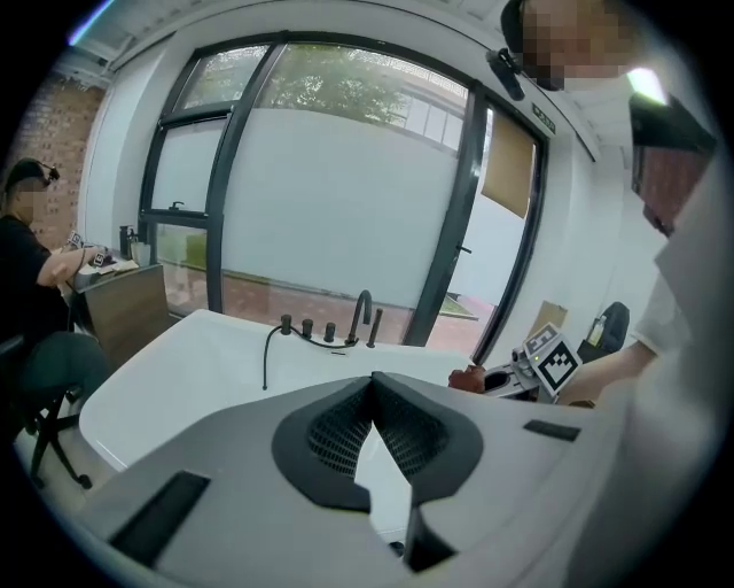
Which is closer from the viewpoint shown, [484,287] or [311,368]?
[311,368]

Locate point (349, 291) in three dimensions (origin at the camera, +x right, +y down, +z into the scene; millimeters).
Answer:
(-120, -5, 1174)

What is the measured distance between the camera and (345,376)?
742mm

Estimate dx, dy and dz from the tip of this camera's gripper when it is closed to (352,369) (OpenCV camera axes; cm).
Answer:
(-7.2, 29.6, 63.4)

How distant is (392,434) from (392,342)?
1.353m

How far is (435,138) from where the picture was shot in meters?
0.892

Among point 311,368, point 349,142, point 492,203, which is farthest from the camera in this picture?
point 492,203

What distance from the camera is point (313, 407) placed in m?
0.067

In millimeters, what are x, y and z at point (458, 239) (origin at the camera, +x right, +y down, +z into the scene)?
(634, -365, 1097)

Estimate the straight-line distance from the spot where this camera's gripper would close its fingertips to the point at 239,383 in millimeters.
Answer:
881

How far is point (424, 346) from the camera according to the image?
4.504 ft

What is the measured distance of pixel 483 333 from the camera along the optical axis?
4.922 ft

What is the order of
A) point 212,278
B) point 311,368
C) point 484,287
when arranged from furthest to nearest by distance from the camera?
point 484,287 > point 212,278 > point 311,368

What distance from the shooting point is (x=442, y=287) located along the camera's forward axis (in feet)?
3.966

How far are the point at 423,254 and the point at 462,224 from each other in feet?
1.152

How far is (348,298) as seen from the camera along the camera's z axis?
3.906 feet

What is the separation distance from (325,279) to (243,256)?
576 millimetres

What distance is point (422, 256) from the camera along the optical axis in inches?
45.61

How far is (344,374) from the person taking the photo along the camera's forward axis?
74.1cm

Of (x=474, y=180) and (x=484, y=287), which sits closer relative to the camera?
(x=474, y=180)

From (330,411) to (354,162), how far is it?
118.5cm

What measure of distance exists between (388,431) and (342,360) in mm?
689

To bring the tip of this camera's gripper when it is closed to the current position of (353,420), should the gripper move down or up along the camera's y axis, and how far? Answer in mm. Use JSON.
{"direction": "down", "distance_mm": 19}

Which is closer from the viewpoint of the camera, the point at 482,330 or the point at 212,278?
the point at 212,278

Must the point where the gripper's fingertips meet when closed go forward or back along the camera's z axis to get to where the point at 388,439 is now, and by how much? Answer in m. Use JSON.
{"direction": "back", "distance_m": 0.022}

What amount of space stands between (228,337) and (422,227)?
4.054 ft

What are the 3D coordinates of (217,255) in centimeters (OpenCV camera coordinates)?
(-99.7, -24.3, 93.5)
